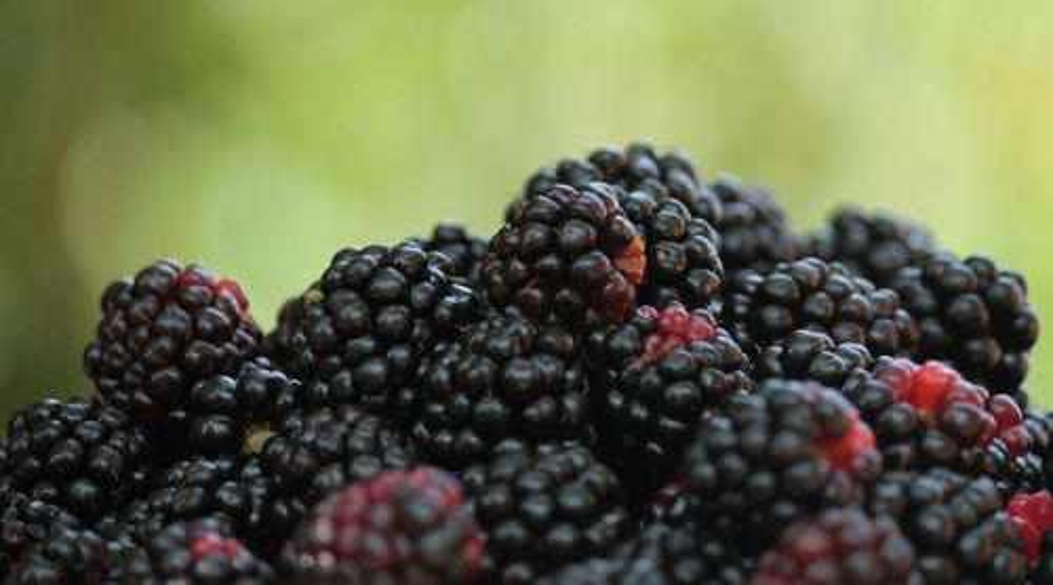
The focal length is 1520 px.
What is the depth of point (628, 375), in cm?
18.4
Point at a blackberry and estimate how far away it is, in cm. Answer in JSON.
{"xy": [773, 464], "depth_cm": 16.0}
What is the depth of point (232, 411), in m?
0.199
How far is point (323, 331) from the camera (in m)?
0.190
